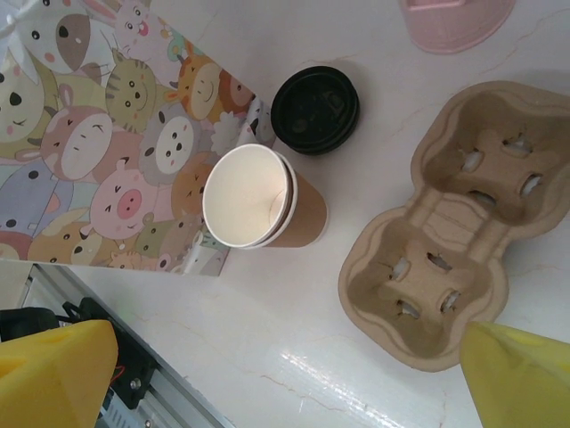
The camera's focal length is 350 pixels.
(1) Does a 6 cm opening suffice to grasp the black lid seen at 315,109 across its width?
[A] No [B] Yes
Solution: A
